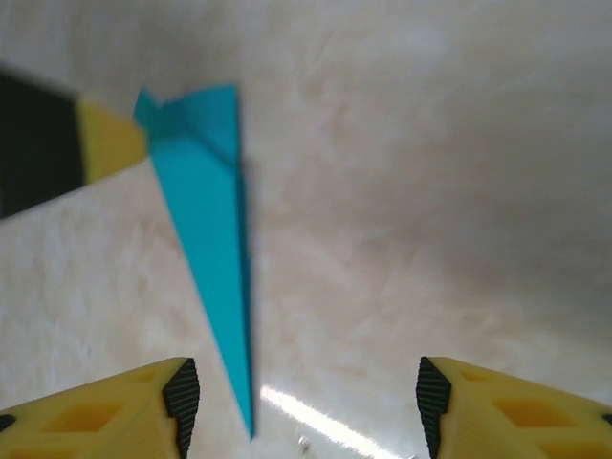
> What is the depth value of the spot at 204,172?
approximately 217 millimeters
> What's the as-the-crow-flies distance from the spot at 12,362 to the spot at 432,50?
approximately 387 millimeters
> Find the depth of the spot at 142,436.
approximately 66 millimeters
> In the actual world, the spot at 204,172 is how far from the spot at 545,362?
approximately 188 millimeters
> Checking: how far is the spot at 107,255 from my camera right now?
approximately 268 millimeters
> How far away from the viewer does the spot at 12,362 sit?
approximately 313 millimeters
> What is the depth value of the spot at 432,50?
approximately 173 millimeters
